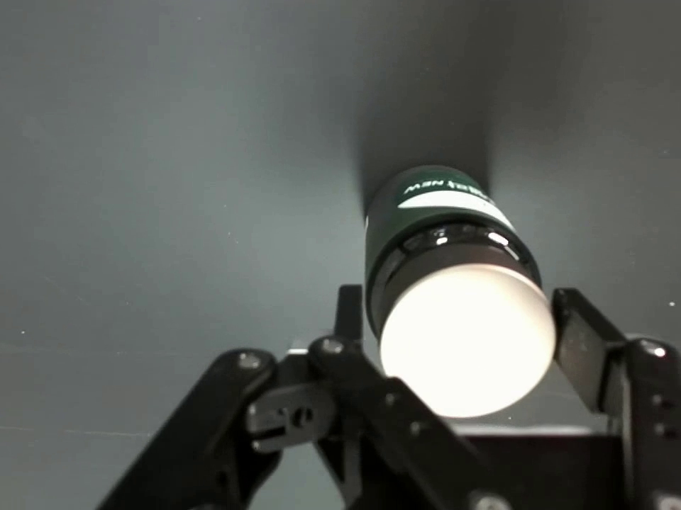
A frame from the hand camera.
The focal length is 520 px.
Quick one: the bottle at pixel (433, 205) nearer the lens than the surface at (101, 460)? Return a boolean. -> true
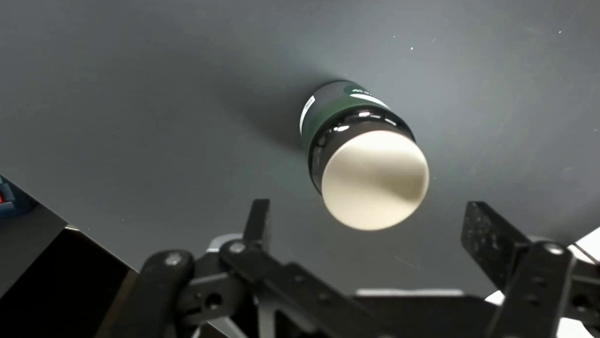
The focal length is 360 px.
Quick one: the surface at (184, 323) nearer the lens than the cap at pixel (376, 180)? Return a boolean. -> true
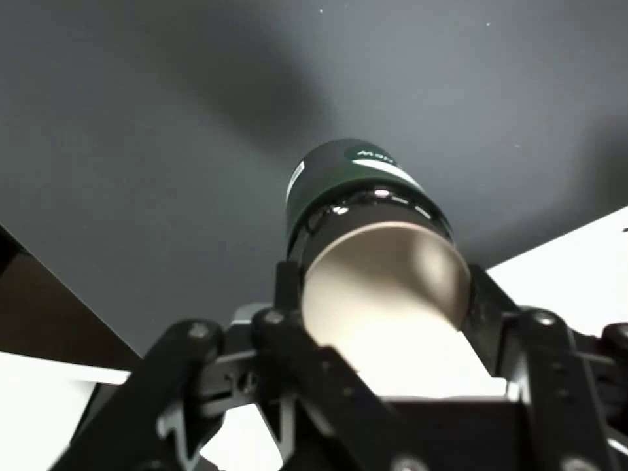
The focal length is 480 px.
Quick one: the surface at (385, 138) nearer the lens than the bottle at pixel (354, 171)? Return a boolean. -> false
